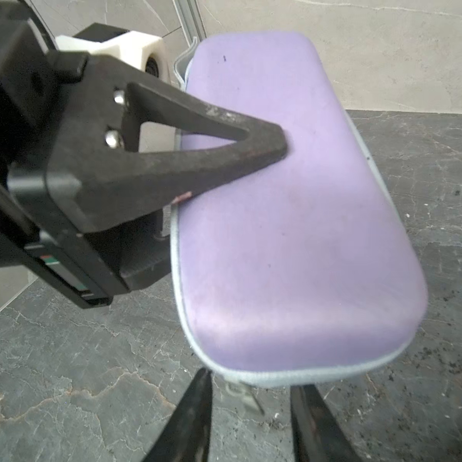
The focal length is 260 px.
Pointing the fingers straight at the lilac sleeve near 298,224 calls for a shift of one centimetre right and five centimetres up.
Along where the gripper points, the separation between its tips and the lilac sleeve near 298,224 is two centimetres.
